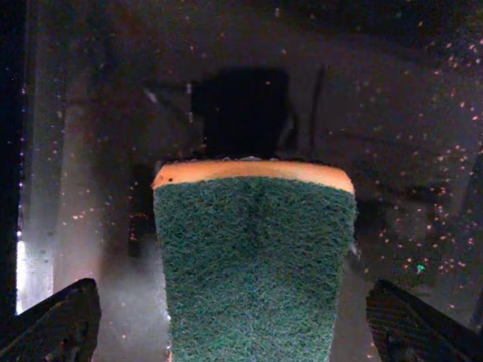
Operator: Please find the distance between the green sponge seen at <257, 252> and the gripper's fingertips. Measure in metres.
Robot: About 0.017 metres.
